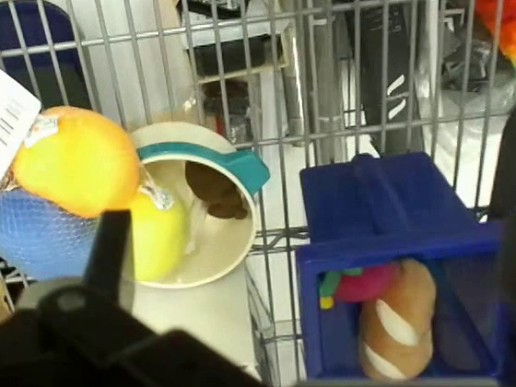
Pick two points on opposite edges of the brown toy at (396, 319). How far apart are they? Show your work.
Real span ≈ 5.6 cm
Edges: (360, 317), (431, 322)
Apparent span = √((431 - 360)² + (322 - 317)²) = 71 px
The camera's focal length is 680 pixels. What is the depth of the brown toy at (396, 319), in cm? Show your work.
Distance = focal length · real span / apparent span = 680 · 5.6 / 71 = 53.6 cm
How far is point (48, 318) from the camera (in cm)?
10.9
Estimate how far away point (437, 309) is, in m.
0.56
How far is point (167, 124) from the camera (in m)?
0.50
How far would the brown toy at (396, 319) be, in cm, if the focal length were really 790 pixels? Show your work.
Distance = focal length · real span / apparent span = 790 · 5.6 / 71 = 62.3 cm
